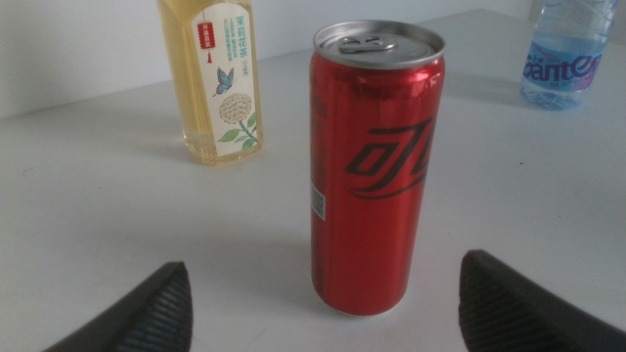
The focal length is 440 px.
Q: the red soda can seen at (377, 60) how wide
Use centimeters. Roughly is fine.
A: 5 centimeters
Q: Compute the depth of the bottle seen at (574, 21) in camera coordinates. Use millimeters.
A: 401 millimeters
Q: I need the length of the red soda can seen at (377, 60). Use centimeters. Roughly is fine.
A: 15 centimeters
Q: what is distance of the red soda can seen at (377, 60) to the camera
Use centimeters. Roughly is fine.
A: 17 centimeters
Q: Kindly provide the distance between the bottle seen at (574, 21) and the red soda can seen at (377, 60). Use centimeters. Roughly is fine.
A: 33 centimeters
